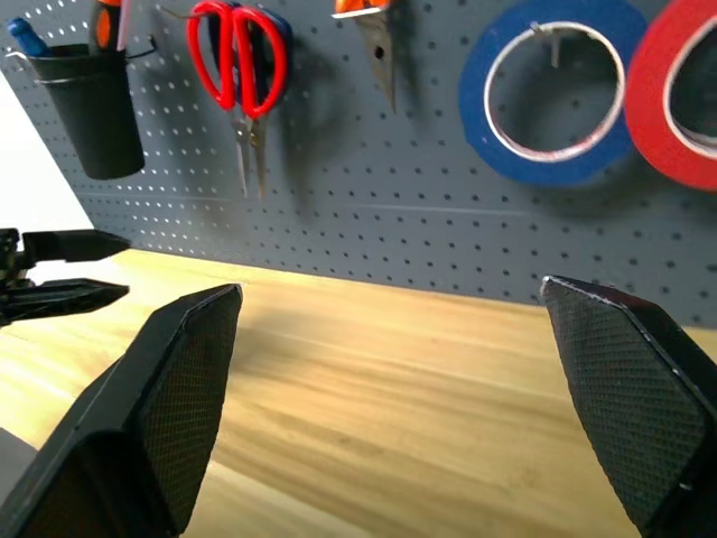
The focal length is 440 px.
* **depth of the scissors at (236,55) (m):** 0.356
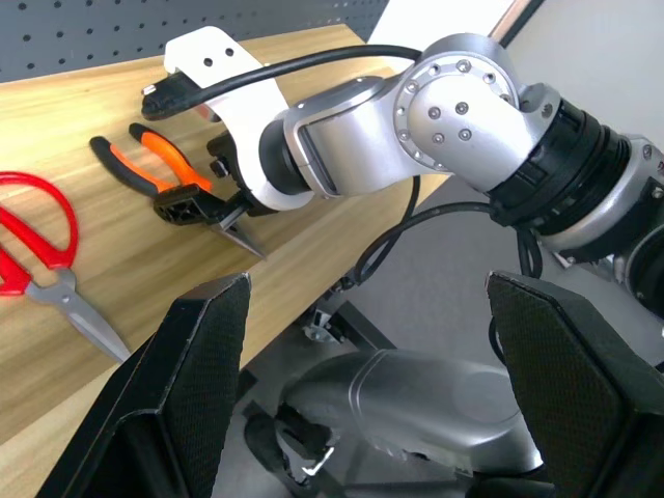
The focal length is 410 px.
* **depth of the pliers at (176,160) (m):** 0.335
